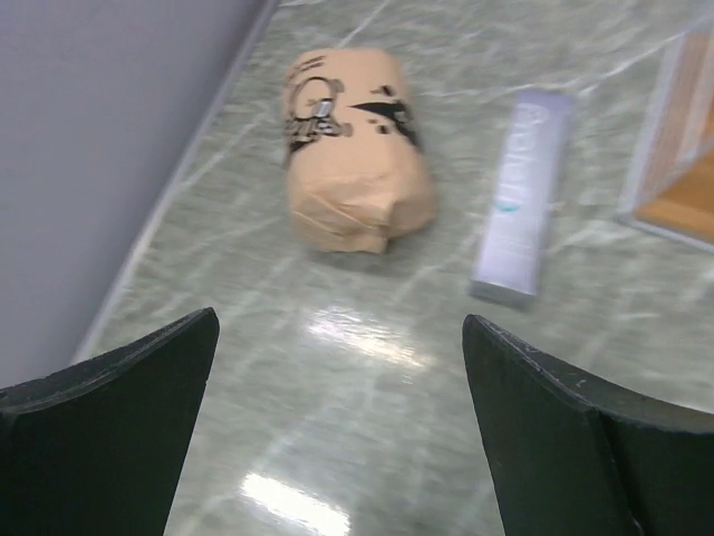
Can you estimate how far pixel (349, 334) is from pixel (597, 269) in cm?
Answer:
20.3 cm
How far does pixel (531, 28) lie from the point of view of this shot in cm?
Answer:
41.6 cm
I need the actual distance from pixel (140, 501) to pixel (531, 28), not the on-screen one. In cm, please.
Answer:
48.0 cm
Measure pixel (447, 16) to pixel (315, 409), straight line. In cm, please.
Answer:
39.2 cm
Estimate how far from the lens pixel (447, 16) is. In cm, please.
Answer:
43.1 cm
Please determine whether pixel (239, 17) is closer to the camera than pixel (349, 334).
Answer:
no
